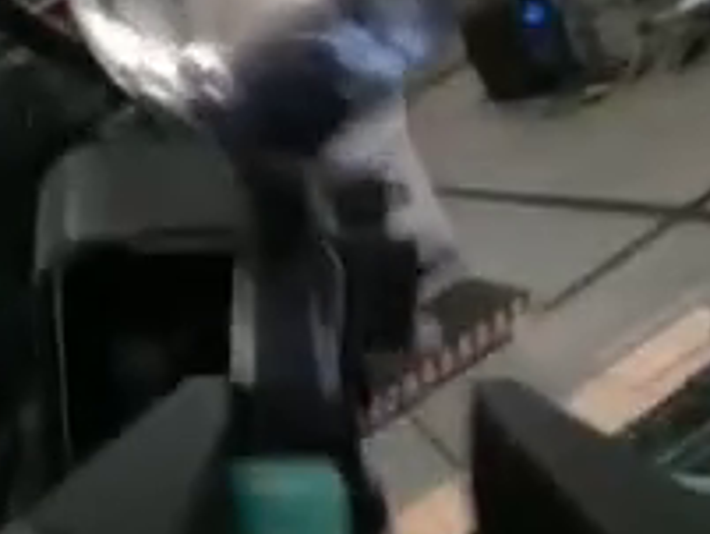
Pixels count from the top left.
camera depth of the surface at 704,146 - 3.538 m.
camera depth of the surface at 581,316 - 2.986 m.
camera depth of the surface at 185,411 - 0.096 m.
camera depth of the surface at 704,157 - 3.450 m.
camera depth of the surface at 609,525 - 0.078 m.
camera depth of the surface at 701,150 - 3.524 m.
